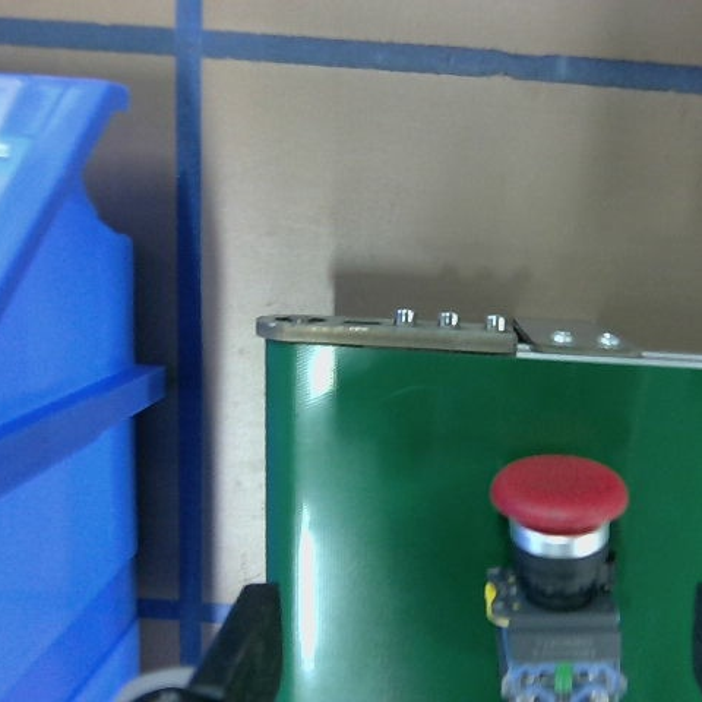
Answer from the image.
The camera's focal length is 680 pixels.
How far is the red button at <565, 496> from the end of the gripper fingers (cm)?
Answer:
Approximately 5.8 centimetres
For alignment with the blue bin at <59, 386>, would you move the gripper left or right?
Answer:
Left
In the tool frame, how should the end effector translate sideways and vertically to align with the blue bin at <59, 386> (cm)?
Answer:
Left: 13.5 centimetres, then up: 4.0 centimetres
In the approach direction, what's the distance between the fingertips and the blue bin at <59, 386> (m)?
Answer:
Approximately 0.061 metres
